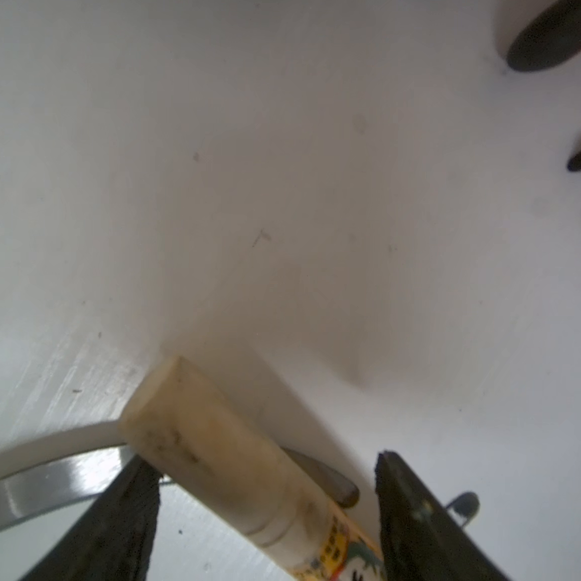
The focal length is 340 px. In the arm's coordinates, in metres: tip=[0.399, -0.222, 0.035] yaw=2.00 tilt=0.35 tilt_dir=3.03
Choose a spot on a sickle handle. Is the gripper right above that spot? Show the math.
Sickle handle: at (199, 427)
Where the gripper would land: (268, 469)
Gap right in the image ≈ -0.019 m
Gap up in the image ≈ 0.019 m
Image right, in the arm's axes = (cos(yaw), sin(yaw)) = (cos(2.00), sin(2.00)) = (-0.416, 0.909)
Image up, in the arm's axes = (-sin(yaw), cos(yaw)) = (-0.909, -0.416)
Move = gap right × image right + gap up × image up = -0.019 × (-0.416, 0.909) + 0.019 × (-0.909, -0.416) = (-0.009, -0.025) m
Goal = tip + move = (0.399, -0.222) + (-0.009, -0.025) = (0.390, -0.247) m
Distance to move = √((-0.009)² + (-0.025)²) = 0.027 m
Lined up (within 0.02 m)? 0.027 ≥ 0.02, so no
